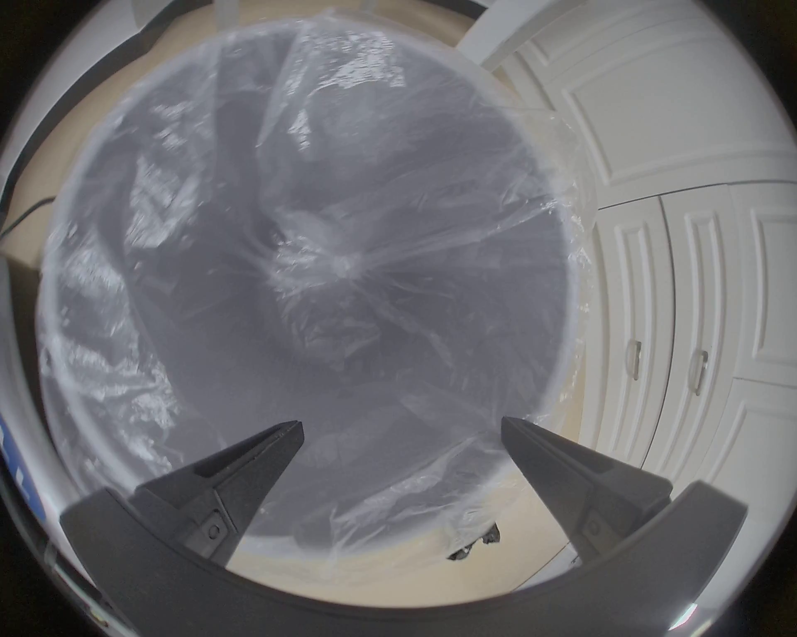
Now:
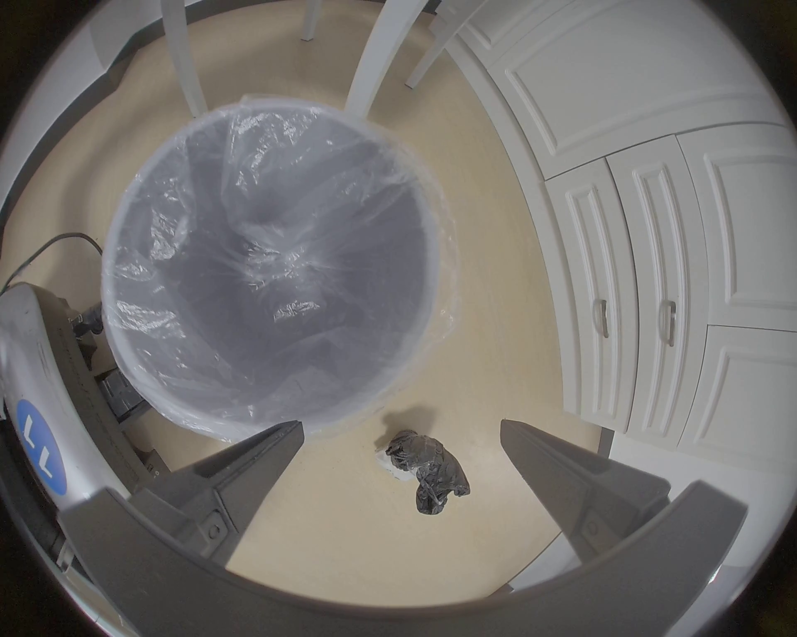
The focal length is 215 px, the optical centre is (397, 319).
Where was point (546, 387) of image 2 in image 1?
[567, 424]
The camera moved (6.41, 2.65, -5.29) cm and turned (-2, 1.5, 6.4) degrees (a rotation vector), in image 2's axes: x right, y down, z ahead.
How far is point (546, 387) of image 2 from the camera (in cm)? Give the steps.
Same point in image 1: (567, 424)
Lens distortion: too large to triangulate
Depth ~ 60.6 cm
